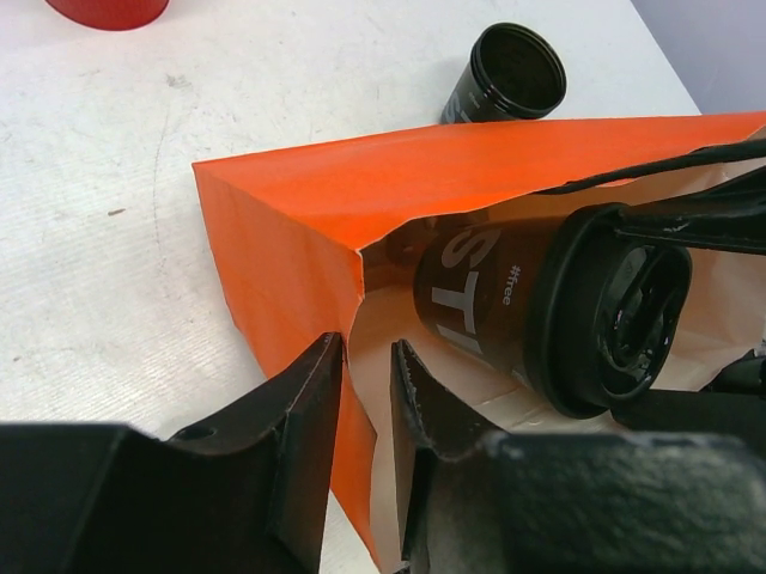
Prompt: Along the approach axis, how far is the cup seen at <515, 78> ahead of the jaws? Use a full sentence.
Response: Along where the gripper points, the separation between its tips and the cup seen at <515, 78> is 360 millimeters.

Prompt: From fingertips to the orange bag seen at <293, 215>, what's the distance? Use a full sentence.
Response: Distance from the claw tips to the orange bag is estimated at 50 millimeters.

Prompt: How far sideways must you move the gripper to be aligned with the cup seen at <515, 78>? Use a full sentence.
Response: The arm's lateral step to align the jaws with the cup seen at <515, 78> is 128 millimeters right.

